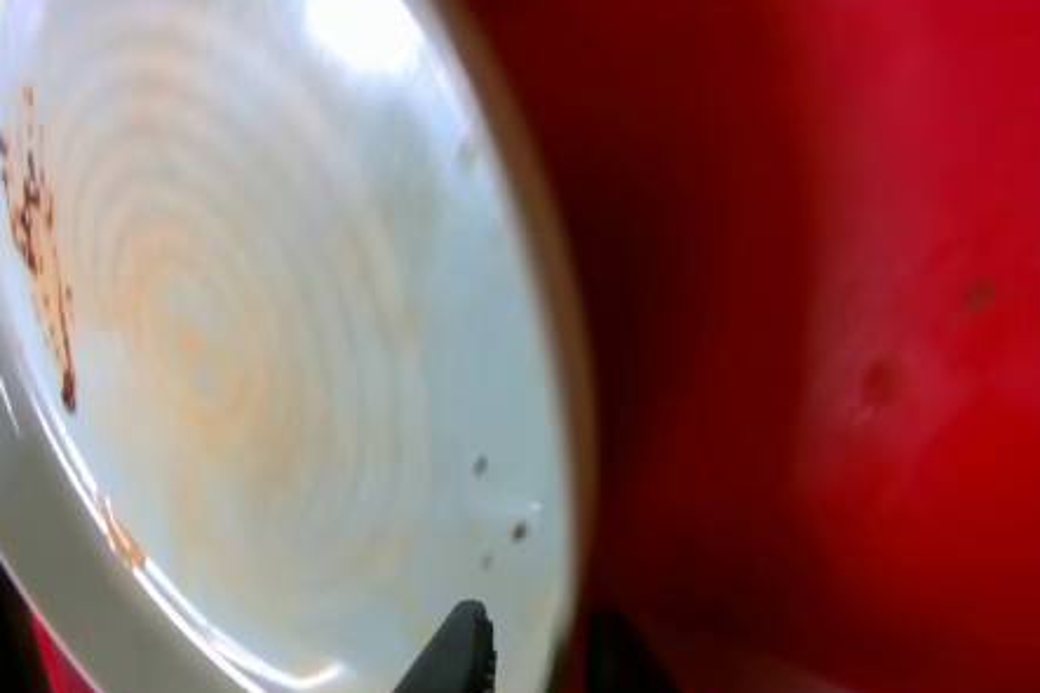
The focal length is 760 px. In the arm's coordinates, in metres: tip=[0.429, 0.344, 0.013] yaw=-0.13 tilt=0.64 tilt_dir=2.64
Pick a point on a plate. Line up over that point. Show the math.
Plate: at (203, 217)
Going straight down, the gripper lands at: (568, 610)
Error right in the image ≈ -0.076 m
Error up in the image ≈ 0.050 m
Image right, in the arm's axes = (cos(yaw), sin(yaw)) = (cos(-0.13), sin(-0.13)) = (0.992, -0.130)
Image up, in the arm's axes = (-sin(yaw), cos(yaw)) = (0.130, 0.992)
Move = error right × image right + error up × image up = -0.076 × (0.992, -0.130) + 0.050 × (0.130, 0.992) = (-0.069, 0.059) m
New position = tip + move = (0.429, 0.344) + (-0.069, 0.059) = (0.360, 0.403) m
Distance to move = √((-0.069)² + 0.059²) = 0.091 m
Already lined up (within 0.02 m)? 0.091 ≥ 0.02, so no
